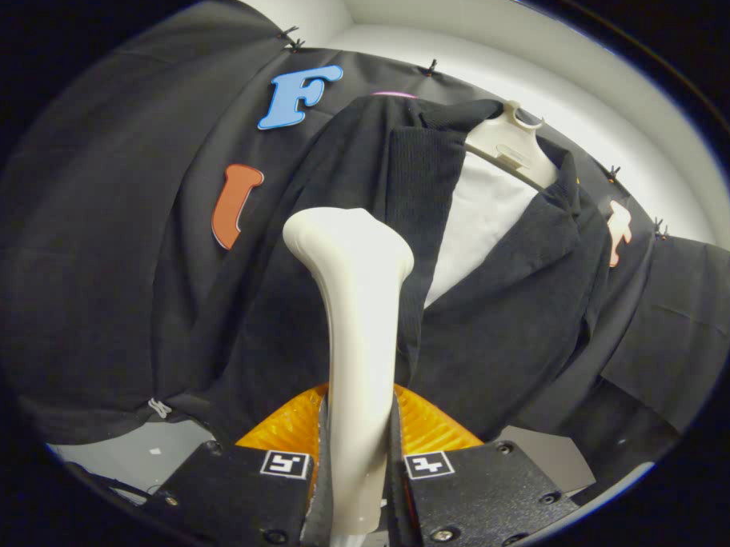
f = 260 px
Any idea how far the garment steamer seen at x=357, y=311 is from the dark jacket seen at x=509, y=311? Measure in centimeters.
17.4

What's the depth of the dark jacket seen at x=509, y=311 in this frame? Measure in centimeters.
21.6

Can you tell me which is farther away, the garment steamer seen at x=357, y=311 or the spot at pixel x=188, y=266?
spot at pixel x=188, y=266

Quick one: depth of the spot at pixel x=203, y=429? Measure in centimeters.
87.9

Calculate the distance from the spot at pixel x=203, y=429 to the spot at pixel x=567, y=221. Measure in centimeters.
158.7

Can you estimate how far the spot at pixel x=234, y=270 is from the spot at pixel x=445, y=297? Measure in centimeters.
20.8

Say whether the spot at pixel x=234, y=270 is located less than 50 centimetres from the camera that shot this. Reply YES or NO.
YES

